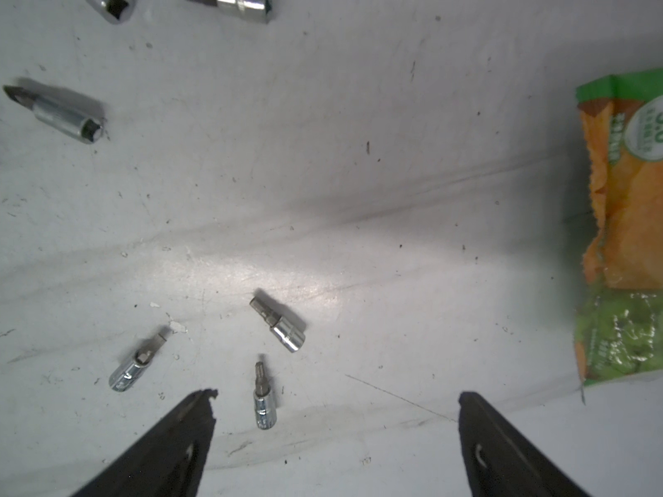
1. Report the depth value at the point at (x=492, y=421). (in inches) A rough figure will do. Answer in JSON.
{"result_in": 3}
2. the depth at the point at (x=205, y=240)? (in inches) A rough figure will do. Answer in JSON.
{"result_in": 5}
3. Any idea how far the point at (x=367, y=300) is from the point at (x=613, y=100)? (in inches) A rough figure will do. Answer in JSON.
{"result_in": 5}
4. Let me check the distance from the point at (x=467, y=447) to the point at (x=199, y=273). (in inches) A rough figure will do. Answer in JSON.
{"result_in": 5}
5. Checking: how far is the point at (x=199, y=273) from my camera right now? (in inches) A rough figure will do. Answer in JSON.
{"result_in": 5}
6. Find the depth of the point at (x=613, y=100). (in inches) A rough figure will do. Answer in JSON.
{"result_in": 4}
